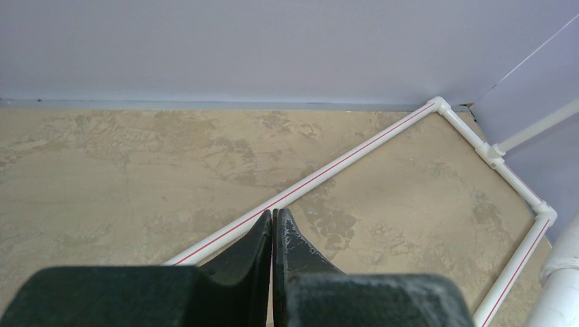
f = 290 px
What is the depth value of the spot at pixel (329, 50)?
567 mm.
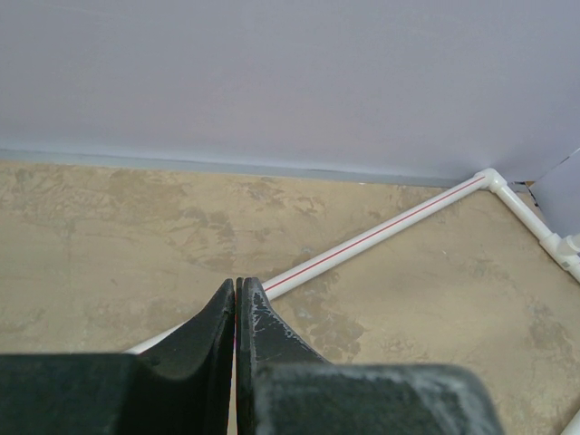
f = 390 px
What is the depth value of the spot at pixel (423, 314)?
604 mm.
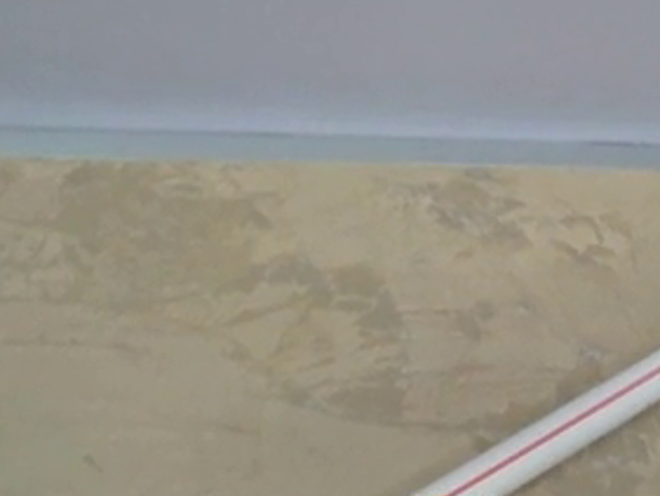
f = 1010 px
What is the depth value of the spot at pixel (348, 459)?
519 mm.
